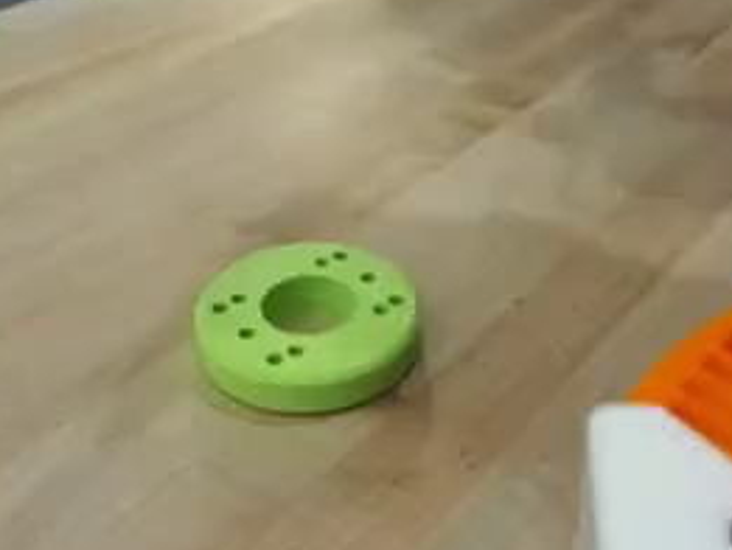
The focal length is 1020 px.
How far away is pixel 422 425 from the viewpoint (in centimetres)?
39.3

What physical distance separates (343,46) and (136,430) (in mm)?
337

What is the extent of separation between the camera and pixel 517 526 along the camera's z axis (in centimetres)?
35.3

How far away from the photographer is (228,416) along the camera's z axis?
39.9 centimetres

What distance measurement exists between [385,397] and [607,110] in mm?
272

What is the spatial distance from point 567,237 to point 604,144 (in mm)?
97

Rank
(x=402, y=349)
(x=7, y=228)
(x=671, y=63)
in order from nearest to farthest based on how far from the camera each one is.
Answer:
(x=402, y=349)
(x=7, y=228)
(x=671, y=63)

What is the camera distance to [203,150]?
1.822 ft

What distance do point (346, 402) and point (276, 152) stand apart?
0.20 meters

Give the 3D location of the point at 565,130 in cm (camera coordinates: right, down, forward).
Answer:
(11.4, -8.3, 57.4)

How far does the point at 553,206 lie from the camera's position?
1.683ft

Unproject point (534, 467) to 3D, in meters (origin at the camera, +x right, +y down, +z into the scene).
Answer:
(0.063, 0.071, 0.374)

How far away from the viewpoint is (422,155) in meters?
0.55

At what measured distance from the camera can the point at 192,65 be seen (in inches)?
24.87

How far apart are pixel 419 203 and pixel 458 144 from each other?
6.5cm

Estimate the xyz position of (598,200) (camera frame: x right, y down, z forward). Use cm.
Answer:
(12.0, -3.9, 51.5)

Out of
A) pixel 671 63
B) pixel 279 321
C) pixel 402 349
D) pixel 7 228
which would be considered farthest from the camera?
pixel 671 63

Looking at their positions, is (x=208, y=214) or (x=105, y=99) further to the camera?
(x=105, y=99)

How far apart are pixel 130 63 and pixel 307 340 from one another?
29.7cm

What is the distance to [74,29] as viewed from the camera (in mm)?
668

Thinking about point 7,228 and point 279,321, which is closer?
point 279,321

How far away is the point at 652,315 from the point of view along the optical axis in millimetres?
443
